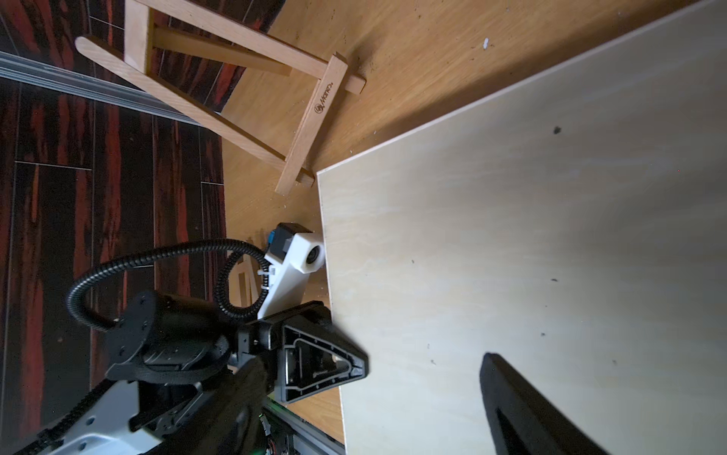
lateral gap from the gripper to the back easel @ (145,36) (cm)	left: 23
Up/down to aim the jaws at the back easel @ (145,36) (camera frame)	up
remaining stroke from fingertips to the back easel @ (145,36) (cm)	26
